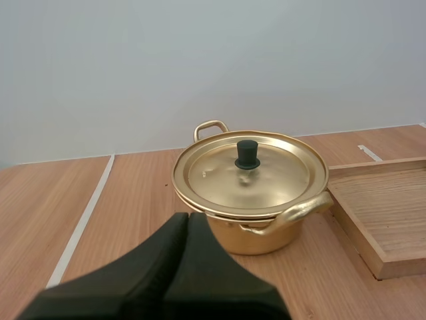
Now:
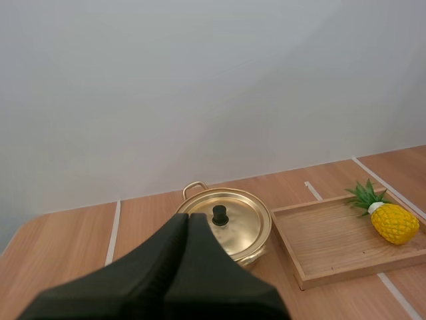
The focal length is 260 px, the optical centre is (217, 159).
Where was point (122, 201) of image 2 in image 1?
[117, 155]
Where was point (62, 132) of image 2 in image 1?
[41, 46]
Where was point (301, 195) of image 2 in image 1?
[355, 158]
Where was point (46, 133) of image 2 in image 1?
[21, 45]
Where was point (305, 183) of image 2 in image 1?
[359, 146]
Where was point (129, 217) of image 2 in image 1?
[123, 171]
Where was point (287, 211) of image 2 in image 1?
[340, 171]
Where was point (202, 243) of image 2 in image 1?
on the gripper
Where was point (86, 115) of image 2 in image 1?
[73, 22]
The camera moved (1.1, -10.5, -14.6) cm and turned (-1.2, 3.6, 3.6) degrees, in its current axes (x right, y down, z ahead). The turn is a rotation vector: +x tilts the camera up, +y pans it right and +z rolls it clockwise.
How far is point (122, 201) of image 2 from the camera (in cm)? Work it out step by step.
Same point in image 1: (117, 155)
Lens distortion: small
Without the rotation = (117, 155) rotated by (1.2, -3.6, -3.6) degrees = (98, 156)
Disparity in y = 156 − 201 = -45 px
Pixels from centre = 156 − 159 = -3 px
Depth = (focal length × move down − pixels from centre × move ahead) ÷ disparity = (260 × (-10.5) − (-3) × (-14.6)) ÷ (-45) = (-2730 − 43.8) ÷ (-45) = -2773.8 ÷ (-45) = 61.6 cm
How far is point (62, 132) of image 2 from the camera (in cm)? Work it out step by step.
Same point in image 1: (41, 46)
Lens distortion: small
Without the rotation = (41, 46) rotated by (1.2, -3.6, -3.6) degrees = (7, 46)
Disparity in y = 46 − 132 = -86 px
Pixels from centre = 46 − 159 = -113 px
Depth = (focal length × move down − pixels from centre × move ahead) ÷ disparity = (260 × (-10.5) − (-113) × (-14.6)) ÷ (-86) = (-2730 − 1649.8) ÷ (-86) = -4379.8 ÷ (-86) = 50.9 cm
